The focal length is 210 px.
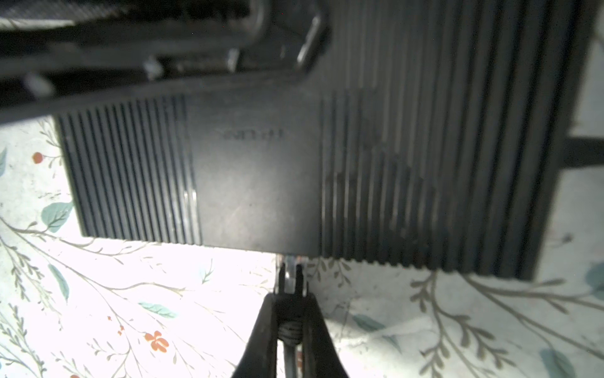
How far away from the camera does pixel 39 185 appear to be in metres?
0.118

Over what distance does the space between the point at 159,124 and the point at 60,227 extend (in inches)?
4.66

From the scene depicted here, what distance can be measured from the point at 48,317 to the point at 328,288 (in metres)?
0.192

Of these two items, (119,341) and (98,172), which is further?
(119,341)

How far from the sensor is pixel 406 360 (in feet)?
0.298

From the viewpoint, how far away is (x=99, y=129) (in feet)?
0.219

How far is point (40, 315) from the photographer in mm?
145

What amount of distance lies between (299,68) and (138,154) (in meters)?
0.054

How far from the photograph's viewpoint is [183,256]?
0.347 feet

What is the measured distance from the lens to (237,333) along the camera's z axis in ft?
0.357

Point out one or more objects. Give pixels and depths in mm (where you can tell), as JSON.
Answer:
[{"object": "switch", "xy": [294, 164]}, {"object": "plug", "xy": [289, 278], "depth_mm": 86}]

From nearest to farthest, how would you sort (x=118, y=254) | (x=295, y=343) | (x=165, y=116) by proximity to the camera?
(x=165, y=116), (x=295, y=343), (x=118, y=254)

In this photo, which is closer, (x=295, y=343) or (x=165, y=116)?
(x=165, y=116)

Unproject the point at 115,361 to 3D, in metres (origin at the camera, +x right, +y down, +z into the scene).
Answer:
(-0.113, 0.107, 0.137)

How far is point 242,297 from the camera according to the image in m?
0.103

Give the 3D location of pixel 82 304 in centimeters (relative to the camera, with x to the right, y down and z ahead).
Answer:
(-13.1, 7.0, 13.2)

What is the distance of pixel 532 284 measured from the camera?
74 millimetres

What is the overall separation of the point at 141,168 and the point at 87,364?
0.171 meters
